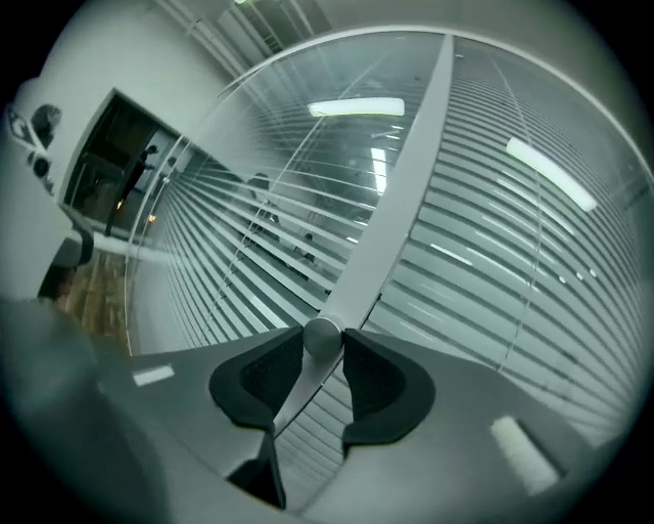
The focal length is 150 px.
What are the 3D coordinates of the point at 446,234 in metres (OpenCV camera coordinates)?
(0.113, -0.022, 0.125)

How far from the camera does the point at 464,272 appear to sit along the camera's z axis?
4.41 inches

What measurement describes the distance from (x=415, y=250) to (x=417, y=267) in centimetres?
1.7

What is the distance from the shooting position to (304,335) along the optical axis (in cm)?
10.5

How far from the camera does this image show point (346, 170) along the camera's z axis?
17.8 centimetres

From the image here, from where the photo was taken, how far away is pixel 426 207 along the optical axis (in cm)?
13.7

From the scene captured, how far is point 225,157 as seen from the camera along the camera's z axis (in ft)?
1.07

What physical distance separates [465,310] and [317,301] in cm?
14.2

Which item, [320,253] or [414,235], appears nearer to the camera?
[414,235]

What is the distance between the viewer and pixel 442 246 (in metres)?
0.12

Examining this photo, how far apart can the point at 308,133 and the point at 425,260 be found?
0.878ft

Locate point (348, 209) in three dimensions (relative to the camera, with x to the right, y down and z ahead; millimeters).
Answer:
(24, -54, 166)

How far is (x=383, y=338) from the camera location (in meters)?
0.08

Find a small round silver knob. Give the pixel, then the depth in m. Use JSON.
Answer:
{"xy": [322, 336], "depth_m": 0.103}

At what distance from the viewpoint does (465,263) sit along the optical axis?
113 mm

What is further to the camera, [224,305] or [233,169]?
[233,169]

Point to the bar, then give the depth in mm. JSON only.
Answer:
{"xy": [393, 205], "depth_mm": 112}

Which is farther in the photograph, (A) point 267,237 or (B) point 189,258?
(B) point 189,258

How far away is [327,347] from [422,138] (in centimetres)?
20.2
